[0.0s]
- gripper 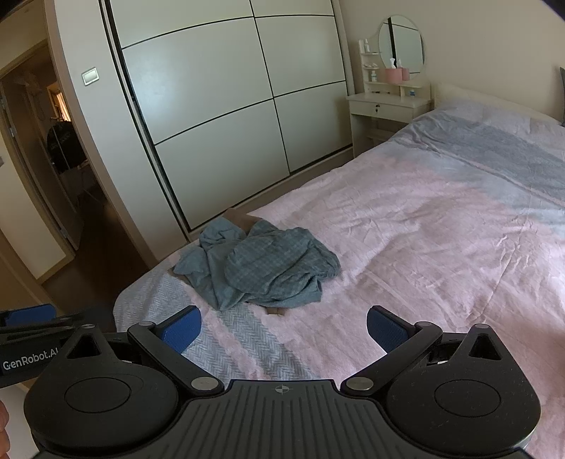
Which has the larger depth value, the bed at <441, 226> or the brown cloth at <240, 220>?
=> Comparing the brown cloth at <240, 220> and the bed at <441, 226>, the more distant object is the brown cloth.
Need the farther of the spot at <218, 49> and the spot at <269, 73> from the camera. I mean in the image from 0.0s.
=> Between the spot at <218, 49> and the spot at <269, 73>, the object deeper in the scene is the spot at <269, 73>.
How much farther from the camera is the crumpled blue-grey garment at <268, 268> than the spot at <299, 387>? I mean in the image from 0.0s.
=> With the spot at <299, 387> set to zero depth, the crumpled blue-grey garment at <268, 268> sits at 56.0 cm.
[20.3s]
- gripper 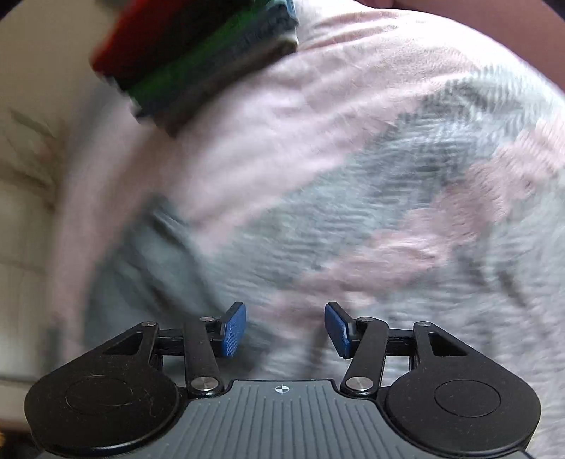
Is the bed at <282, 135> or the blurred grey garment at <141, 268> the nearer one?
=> Between the bed at <282, 135> and the blurred grey garment at <141, 268>, the one more in the foreground is the bed.
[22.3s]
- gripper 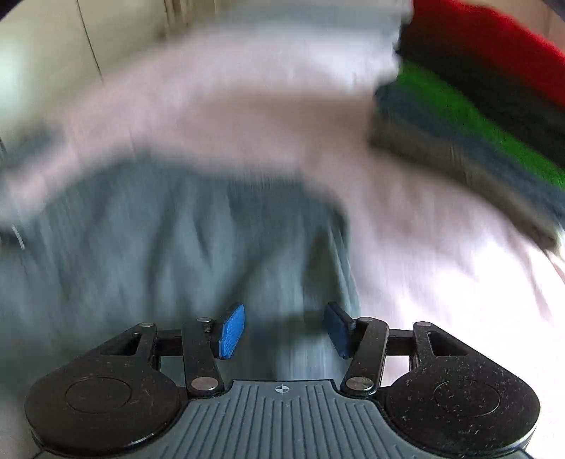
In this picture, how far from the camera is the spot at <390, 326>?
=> The spot at <390, 326> appears at a camera distance of 14.9 cm.
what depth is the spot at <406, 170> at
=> The depth of the spot at <406, 170> is 25.0 cm.
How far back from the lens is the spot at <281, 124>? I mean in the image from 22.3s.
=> The spot at <281, 124> lies at roughly 32.0 cm from the camera.
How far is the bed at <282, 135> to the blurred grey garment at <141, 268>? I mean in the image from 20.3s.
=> As the crow flies, the bed at <282, 135> to the blurred grey garment at <141, 268> is 26.1 cm.
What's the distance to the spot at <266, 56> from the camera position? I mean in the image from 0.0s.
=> From the lens, the spot at <266, 56> is about 141.3 cm away.
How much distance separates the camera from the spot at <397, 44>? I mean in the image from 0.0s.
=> The distance between the lens and the spot at <397, 44> is 139.5 cm.
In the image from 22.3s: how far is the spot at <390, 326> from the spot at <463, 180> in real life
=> The segment joining the spot at <463, 180> and the spot at <390, 326> has a length of 19.2 cm.
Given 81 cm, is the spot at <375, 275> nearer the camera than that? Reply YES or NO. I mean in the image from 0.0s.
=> YES
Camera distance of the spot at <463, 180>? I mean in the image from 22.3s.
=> The spot at <463, 180> lies at roughly 23.0 cm from the camera.
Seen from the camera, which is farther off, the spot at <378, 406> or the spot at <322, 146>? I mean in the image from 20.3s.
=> Of the two, the spot at <378, 406> and the spot at <322, 146>, the farther is the spot at <322, 146>.
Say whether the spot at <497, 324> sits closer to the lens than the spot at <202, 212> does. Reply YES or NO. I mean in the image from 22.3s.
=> YES
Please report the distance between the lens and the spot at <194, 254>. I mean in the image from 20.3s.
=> The spot at <194, 254> sits 26.8 cm from the camera.
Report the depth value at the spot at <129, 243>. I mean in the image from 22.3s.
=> The spot at <129, 243> is at a depth of 20.1 cm.
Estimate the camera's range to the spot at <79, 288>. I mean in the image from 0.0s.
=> The spot at <79, 288> sits 184.4 cm from the camera.
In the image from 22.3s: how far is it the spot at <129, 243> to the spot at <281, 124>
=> The 3D distance between the spot at <129, 243> and the spot at <281, 124> comes to 23.5 cm.
